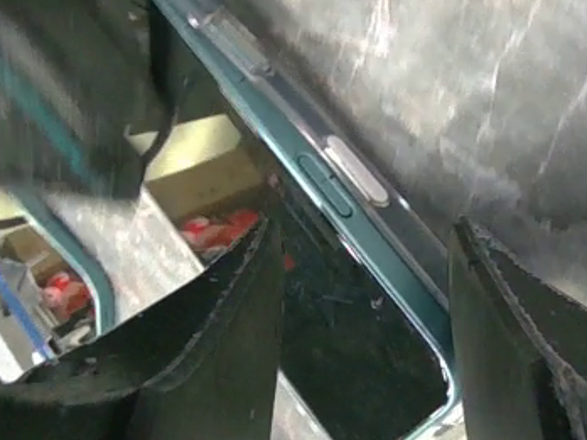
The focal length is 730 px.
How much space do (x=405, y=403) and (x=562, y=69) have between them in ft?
0.286

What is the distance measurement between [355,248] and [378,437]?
5.1 centimetres

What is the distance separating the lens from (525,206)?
0.445 feet

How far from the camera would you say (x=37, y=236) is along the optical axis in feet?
1.110

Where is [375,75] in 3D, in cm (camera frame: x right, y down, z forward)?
(1.7, -3.0, 15.0)

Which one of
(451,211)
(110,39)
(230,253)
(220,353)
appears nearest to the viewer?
(220,353)

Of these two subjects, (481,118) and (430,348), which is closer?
(481,118)

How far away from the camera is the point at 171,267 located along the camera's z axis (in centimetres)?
26.2

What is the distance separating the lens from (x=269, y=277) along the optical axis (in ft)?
0.405

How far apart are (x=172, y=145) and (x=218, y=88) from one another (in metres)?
0.032

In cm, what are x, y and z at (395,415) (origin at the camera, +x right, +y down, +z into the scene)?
(2.4, 4.5, 17.4)

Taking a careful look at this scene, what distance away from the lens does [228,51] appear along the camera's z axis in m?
0.169

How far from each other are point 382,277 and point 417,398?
31 millimetres

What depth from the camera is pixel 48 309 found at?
14.76 inches

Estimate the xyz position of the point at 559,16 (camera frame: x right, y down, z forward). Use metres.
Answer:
(0.044, -0.033, 0.113)

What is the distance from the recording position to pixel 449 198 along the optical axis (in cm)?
14.9

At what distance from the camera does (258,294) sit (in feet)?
0.370

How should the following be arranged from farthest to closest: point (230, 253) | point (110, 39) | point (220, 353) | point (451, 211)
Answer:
point (110, 39), point (451, 211), point (230, 253), point (220, 353)

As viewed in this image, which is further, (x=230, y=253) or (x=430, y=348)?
(x=430, y=348)

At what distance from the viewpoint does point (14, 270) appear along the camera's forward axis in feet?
1.264

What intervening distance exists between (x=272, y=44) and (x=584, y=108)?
0.261ft

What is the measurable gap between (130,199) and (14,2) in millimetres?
45

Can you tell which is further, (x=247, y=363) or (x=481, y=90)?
(x=481, y=90)
